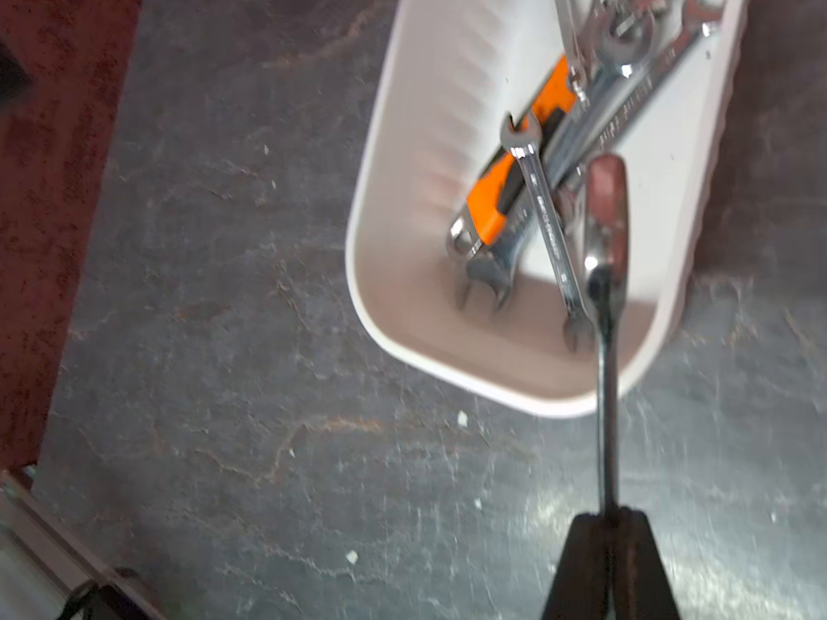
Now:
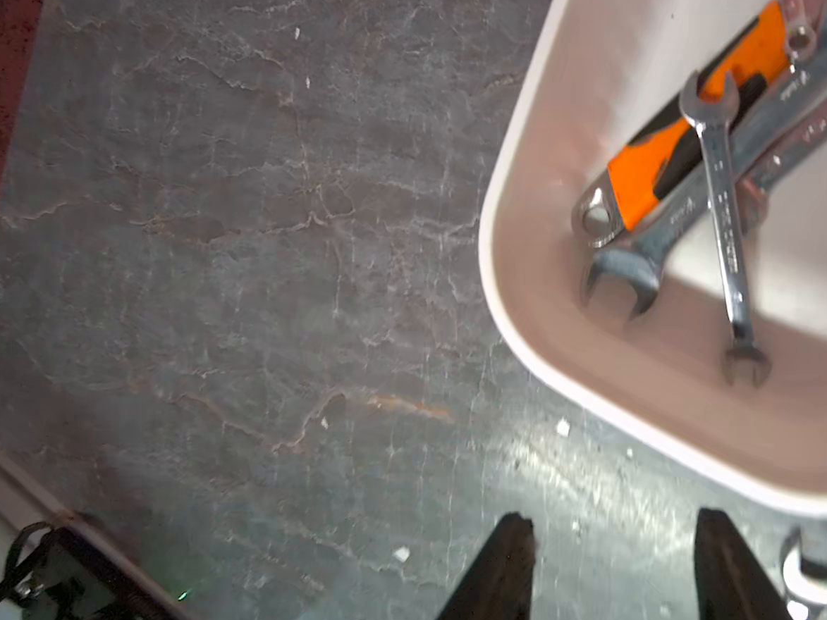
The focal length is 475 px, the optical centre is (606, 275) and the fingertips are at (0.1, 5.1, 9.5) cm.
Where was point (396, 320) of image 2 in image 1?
[339, 354]
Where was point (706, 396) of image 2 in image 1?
[559, 365]
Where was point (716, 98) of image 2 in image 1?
[524, 131]
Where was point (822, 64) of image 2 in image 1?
[598, 91]
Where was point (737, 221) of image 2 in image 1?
[555, 220]
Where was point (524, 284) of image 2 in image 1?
[399, 298]
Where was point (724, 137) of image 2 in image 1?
[536, 158]
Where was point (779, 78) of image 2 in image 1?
[573, 107]
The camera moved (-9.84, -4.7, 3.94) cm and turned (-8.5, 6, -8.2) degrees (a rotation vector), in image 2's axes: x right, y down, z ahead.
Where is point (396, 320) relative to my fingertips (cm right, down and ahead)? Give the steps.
Match in image 1: (339, 354)
Lens distortion: small
Without the rotation = (339, 354) rotated by (8.5, -6, 8.2) degrees = (268, 241)
Shift in x = 268 − 396 = -128 px
Pixels from centre = 268 − 606 = -338 px
Depth = (focal length × move right − pixels from centre × move ahead) ÷ shift = (475 × (-9.84) − (-338) × 3.94) ÷ (-128) = (-4674 − (-1331.72)) ÷ (-128) = -3342.28 ÷ (-128) = 26.1 cm
Right of the camera ≈ -11.5 cm
Down from the camera ≈ 2.3 cm
Offset = (right, down, depth) − fingertips = (-11.5, 2.3, 26.1) − (0.1, 5.1, 9.5) = (-11.6, -2.8, 16.6) cm
If I closed now, would that point be between the fingertips? no
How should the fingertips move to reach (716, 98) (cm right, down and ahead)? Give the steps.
Match in image 1: (524, 131)
Lens distortion: small
Without the rotation = (524, 131) rotated by (8.5, -6, 8.2) degrees = (494, 30)
Shift in x = 494 − 716 = -222 px
Pixels from centre = 494 − 606 = -112 px
Depth = (focal length × move right − pixels from centre × move ahead) ÷ shift = (475 × (-9.84) − (-112) × 3.94) ÷ (-222) = (-4674 − (-441.28)) ÷ (-222) = -4232.72 ÷ (-222) = 19.1 cm
Right of the camera ≈ 4.4 cm
Down from the camera ≈ -6.6 cm
Offset = (right, down, depth) − fingertips = (4.4, -6.6, 19.1) − (0.1, 5.1, 9.5) = (4.3, -11.7, 9.6) cm
If I closed now, would that point be between the fingertips? no
